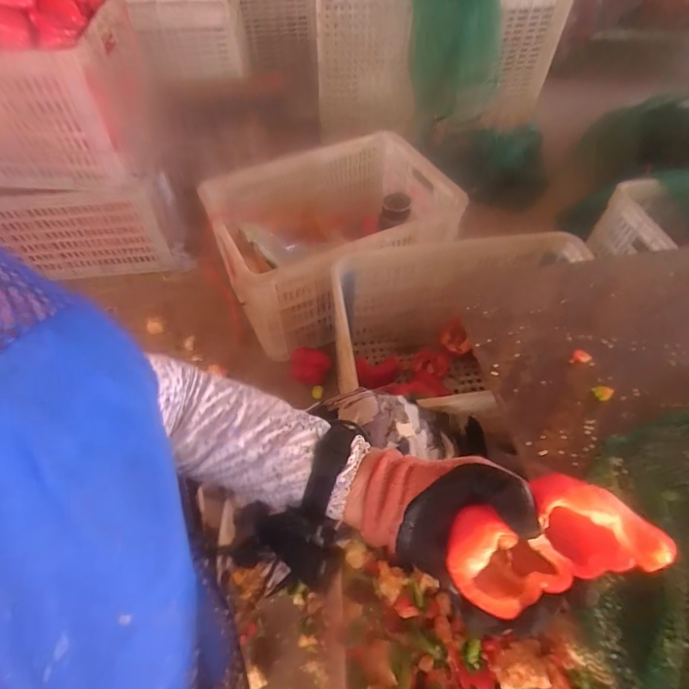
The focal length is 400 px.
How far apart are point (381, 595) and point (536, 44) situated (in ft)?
5.483

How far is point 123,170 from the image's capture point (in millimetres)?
819

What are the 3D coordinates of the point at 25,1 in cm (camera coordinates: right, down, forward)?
(-50.1, -54.0, 63.0)

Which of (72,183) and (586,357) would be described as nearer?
(586,357)

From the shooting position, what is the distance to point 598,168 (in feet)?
4.569

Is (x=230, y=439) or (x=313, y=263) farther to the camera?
(x=313, y=263)

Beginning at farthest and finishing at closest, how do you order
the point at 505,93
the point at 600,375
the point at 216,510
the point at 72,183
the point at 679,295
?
the point at 505,93 > the point at 72,183 > the point at 679,295 > the point at 600,375 > the point at 216,510

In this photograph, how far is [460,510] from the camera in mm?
277

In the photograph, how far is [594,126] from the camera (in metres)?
1.336

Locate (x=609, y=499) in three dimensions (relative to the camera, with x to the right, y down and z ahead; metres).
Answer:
(0.166, 0.097, 0.250)

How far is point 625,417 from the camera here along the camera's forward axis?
512mm

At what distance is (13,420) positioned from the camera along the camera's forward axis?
0.520 feet

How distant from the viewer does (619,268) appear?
0.687 m

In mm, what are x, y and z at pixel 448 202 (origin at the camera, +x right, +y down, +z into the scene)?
(248, -339, 953)

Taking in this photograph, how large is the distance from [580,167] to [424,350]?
3.270 feet

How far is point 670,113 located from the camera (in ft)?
4.005

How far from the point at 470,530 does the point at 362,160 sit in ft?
3.407

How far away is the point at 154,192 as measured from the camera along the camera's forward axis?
1085 millimetres

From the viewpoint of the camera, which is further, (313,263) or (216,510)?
(313,263)

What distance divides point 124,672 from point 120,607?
0.085 ft

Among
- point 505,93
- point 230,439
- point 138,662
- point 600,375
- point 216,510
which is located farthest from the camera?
point 505,93

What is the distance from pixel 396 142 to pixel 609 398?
0.871 meters

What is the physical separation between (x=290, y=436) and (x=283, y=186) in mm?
840
